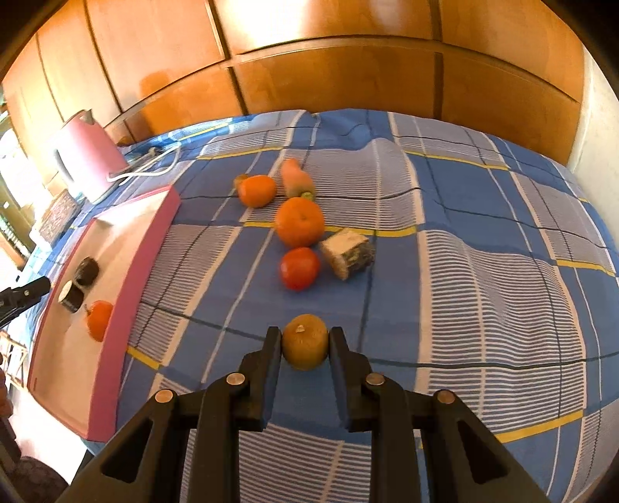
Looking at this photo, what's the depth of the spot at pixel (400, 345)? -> 13.2 cm.
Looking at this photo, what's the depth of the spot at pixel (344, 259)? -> 15.0 cm.
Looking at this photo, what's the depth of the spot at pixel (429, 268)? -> 15.6 cm.
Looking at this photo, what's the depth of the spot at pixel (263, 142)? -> 33.0 cm.
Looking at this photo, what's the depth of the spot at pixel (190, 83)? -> 35.5 cm.
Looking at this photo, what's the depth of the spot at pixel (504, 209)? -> 18.5 cm.
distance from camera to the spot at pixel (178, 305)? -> 17.8 cm.
